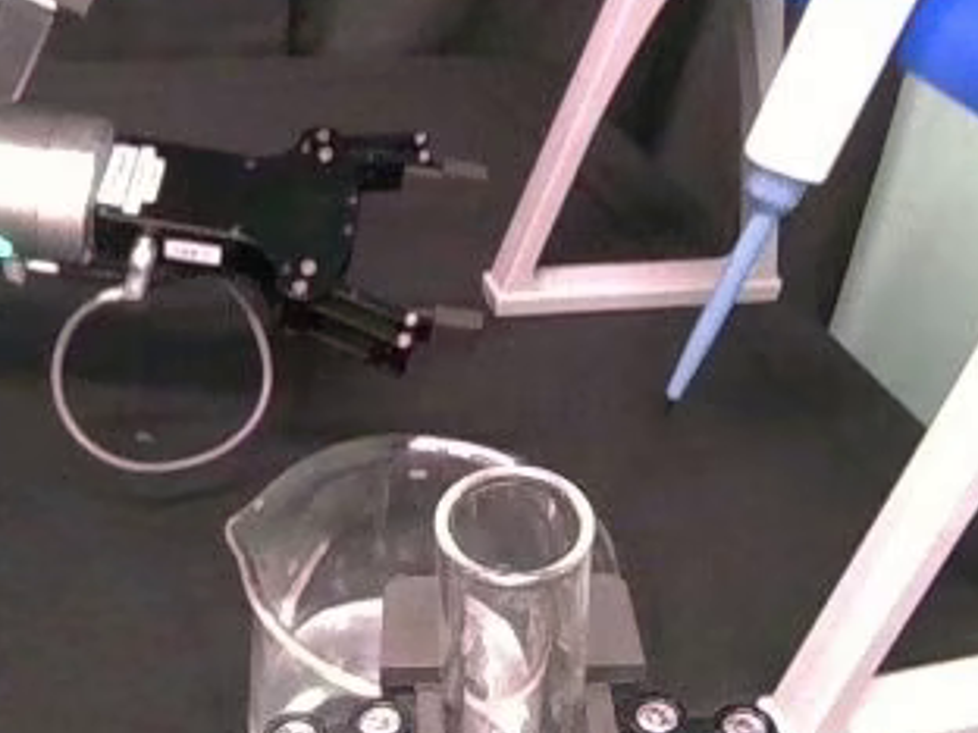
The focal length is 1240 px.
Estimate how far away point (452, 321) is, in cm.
45.2
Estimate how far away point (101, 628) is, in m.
0.431
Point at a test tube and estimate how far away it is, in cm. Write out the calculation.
Pixel: (515, 527)
Edges: (443, 665), (584, 665)
Size in pixels = 584 - 443 = 141 px
Actual size ≈ 1.6 cm
Distance = focal length * actual size / size in pixels = 1240 * 1.6 / 141 = 14.1 cm
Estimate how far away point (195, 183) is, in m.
0.471
